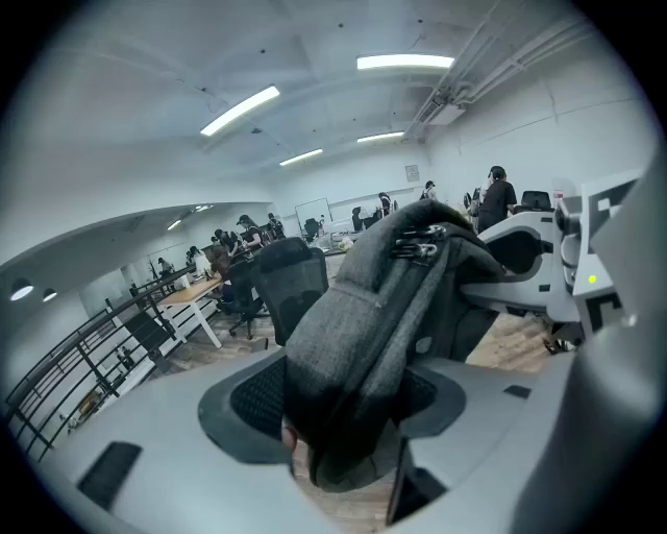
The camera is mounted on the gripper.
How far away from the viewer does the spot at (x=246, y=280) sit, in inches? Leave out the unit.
73.2
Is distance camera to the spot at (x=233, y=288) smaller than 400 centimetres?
Yes
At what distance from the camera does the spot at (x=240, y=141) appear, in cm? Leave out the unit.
304.7
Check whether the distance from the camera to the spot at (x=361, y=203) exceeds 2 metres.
Yes
